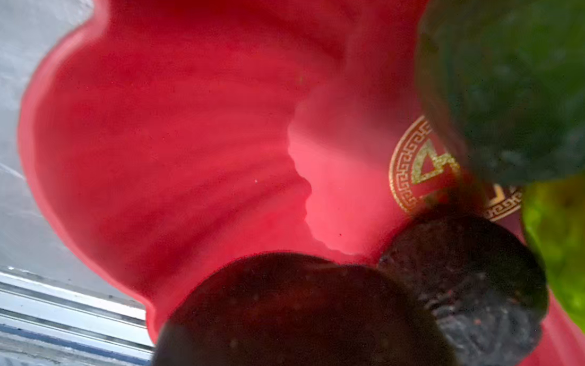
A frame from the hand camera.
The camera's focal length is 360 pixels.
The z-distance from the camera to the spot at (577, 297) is 9.9 cm.
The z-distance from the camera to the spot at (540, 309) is 11.0 cm.
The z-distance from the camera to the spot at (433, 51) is 7.8 cm.
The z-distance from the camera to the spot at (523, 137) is 6.9 cm.
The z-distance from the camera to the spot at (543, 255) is 11.1 cm.
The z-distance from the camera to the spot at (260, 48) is 9.9 cm.
